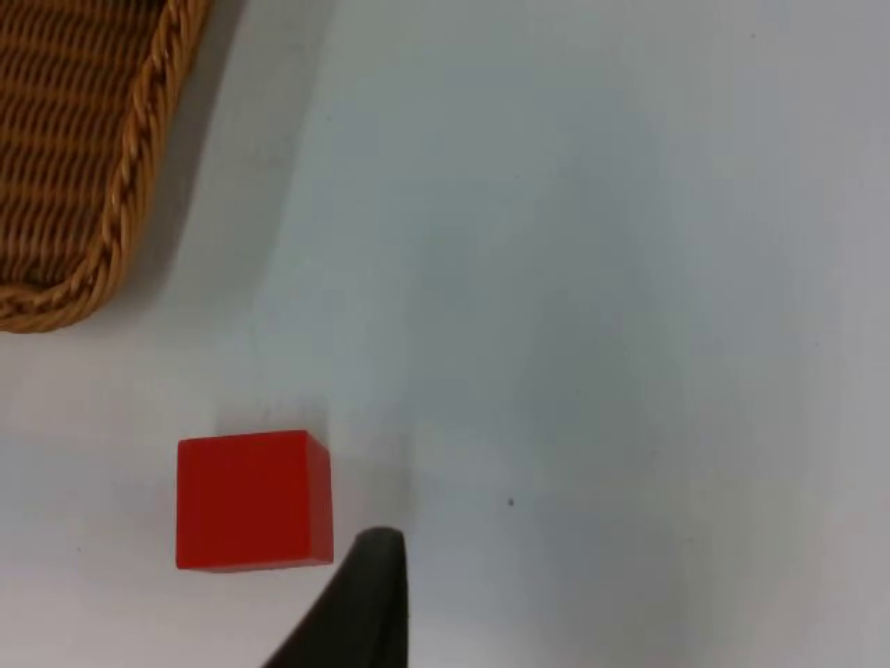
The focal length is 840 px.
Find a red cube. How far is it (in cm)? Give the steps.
Pixel: (255, 490)
Edge pixels: (177, 501), (330, 501)
Size in pixels = 330 - 177 = 153 px
Real size ≈ 6.0 cm
Depth = focal length × real size / size in pixels = 840 × 6.0 / 153 = 32.9 cm
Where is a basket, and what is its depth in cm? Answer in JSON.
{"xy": [93, 70], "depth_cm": 41.4}
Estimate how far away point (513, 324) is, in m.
0.380
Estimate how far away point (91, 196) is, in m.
0.393
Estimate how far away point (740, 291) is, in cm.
37.9
